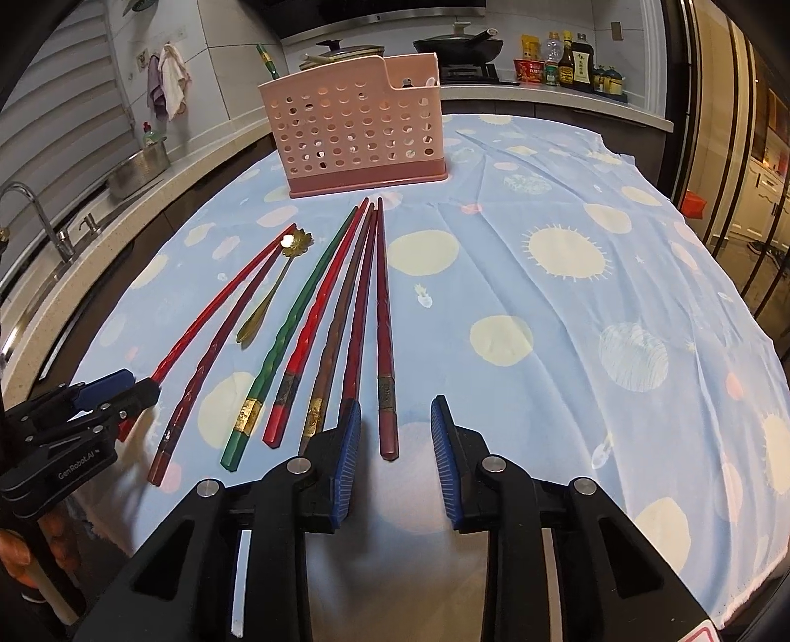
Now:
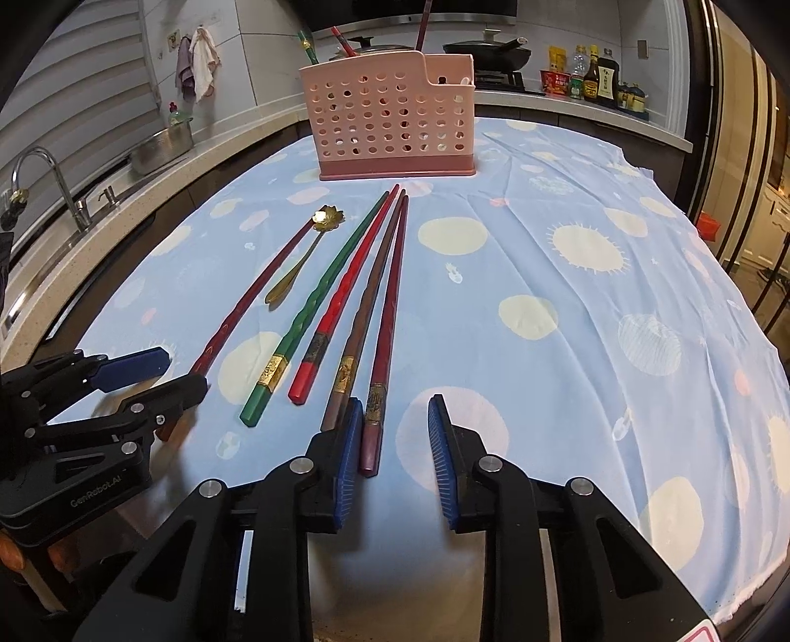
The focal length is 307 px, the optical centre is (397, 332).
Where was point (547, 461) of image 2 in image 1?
hidden
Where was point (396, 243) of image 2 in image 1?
[364, 266]
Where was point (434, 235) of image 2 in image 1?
[403, 253]
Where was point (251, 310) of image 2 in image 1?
[224, 349]
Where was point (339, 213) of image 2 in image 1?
[308, 235]
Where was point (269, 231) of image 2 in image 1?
[240, 259]
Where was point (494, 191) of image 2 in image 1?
[467, 197]
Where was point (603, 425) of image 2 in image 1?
[582, 454]
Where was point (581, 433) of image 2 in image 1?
[557, 464]
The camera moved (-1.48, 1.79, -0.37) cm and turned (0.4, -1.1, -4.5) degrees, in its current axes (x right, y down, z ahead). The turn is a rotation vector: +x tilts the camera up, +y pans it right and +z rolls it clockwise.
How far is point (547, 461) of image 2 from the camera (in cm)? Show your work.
Same point in image 1: hidden, so can't triangulate
Estimated depth ≈ 10.4 cm
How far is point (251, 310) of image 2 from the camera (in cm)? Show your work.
Same point in image 1: (224, 349)
Lens distortion: too large to triangulate
Estimated depth ≈ 18.3 cm
